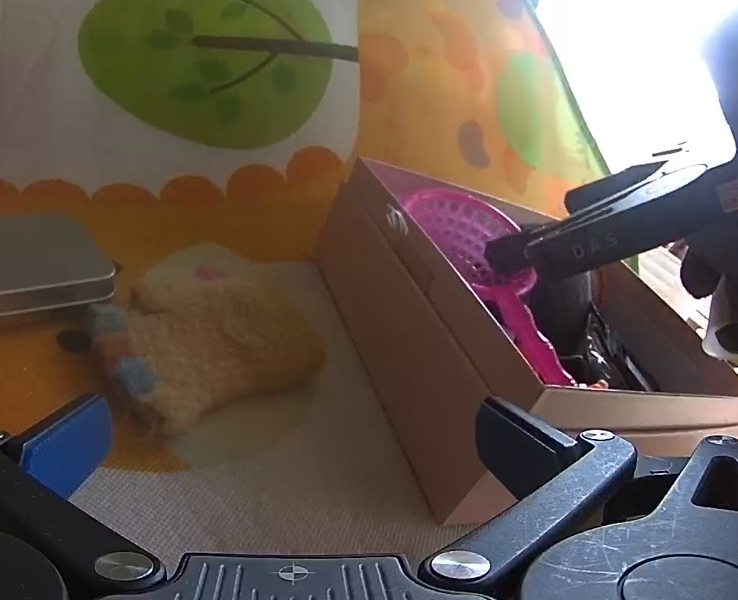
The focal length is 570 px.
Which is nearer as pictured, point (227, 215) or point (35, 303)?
point (35, 303)

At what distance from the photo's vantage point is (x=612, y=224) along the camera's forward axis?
0.695ft

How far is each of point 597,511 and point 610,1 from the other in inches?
107.23

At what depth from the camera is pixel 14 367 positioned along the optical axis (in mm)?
173

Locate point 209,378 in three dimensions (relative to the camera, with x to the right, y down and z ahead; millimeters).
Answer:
(-58, 29, 202)

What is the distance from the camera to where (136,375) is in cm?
18.5

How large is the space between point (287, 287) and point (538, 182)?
0.912 feet

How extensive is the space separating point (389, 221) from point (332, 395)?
0.082 m

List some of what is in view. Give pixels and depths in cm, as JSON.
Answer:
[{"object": "brown cardboard box", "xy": [412, 339], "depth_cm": 23.1}, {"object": "yellow knitted mitten", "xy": [214, 339], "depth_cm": 21.7}, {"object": "grey tin", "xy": [0, 270], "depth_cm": 18.6}, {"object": "pink plastic strainer", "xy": [458, 232], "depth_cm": 28.7}]

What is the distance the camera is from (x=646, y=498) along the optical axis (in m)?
0.089

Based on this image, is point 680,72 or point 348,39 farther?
point 680,72

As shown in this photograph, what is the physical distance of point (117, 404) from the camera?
0.183 meters

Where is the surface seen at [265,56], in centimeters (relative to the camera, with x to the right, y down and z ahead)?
(-6.4, -15.7, 34.0)

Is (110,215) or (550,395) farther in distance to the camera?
(110,215)

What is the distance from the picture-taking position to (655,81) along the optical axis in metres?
2.115

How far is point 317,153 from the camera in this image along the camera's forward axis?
0.364 metres

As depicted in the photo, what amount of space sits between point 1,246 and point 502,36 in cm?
42.3

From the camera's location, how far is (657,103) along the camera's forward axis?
213.2cm
